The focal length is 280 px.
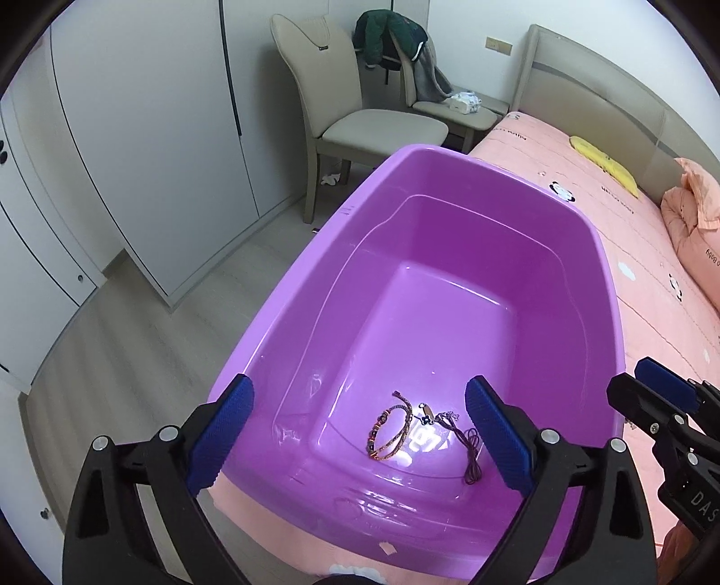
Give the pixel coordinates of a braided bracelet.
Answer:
(389,432)

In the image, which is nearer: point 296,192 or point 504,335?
point 504,335

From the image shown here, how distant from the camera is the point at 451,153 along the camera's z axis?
0.28 metres

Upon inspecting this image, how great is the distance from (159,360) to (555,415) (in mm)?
1120

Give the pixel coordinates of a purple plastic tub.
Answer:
(315,288)

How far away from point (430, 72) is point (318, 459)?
1400 millimetres

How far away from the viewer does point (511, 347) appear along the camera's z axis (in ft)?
1.12

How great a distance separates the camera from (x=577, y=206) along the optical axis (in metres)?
0.60

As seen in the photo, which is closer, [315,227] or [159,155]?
[159,155]

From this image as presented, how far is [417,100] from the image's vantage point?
105.7cm

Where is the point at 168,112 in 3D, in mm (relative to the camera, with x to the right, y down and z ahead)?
(-551, -542, 504)

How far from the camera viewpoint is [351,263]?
0.761 feet

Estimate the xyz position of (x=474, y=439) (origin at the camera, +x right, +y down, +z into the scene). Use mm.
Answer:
(134, 163, 276)

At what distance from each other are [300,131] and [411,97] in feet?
1.82

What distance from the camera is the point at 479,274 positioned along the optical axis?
37.6 centimetres

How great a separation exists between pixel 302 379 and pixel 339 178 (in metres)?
1.21

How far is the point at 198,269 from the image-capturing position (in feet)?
3.15

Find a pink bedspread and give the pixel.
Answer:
(648,288)

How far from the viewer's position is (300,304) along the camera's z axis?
6.72 inches

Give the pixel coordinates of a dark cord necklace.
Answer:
(464, 439)

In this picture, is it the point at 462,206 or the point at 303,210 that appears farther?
the point at 303,210
